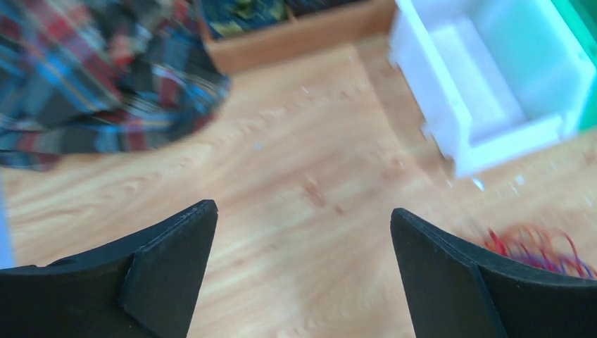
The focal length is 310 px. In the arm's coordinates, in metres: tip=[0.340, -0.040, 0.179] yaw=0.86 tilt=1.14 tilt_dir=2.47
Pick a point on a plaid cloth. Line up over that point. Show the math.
Plaid cloth: at (115, 86)
Where the gripper would land: (318, 233)
Error right in the image ≈ -0.214 m
Error up in the image ≈ 0.146 m
Image right, in the arm's axes = (cos(yaw), sin(yaw)) = (cos(0.86), sin(0.86)) = (0.652, 0.758)
Image up, in the arm's axes = (-sin(yaw), cos(yaw)) = (-0.758, 0.652)
Move = error right × image right + error up × image up = -0.214 × (0.652, 0.758) + 0.146 × (-0.758, 0.652) = (-0.250, -0.067) m
New position = tip + move = (0.340, -0.040) + (-0.250, -0.067) = (0.090, -0.107) m
Distance to move = √((-0.250)² + (-0.067)²) = 0.259 m
Lined up before the move (within 0.02 m)? 0.259 ≥ 0.02, so no
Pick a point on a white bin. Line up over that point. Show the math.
White bin: at (490, 56)
Where the gripper would land: (318, 233)
Error right in the image ≈ 0.192 m
Error up in the image ≈ 0.194 m
Image right, in the arm's axes = (cos(yaw), sin(yaw)) = (cos(0.86), sin(0.86)) = (0.652, 0.758)
Image up, in the arm's axes = (-sin(yaw), cos(yaw)) = (-0.758, 0.652)
Move = error right × image right + error up × image up = 0.192 × (0.652, 0.758) + 0.194 × (-0.758, 0.652) = (-0.022, 0.272) m
New position = tip + move = (0.340, -0.040) + (-0.022, 0.272) = (0.318, 0.232) m
Distance to move = √((-0.022)² + 0.272²) = 0.273 m
Lined up before the move (within 0.02 m)? 0.273 ≥ 0.02, so no
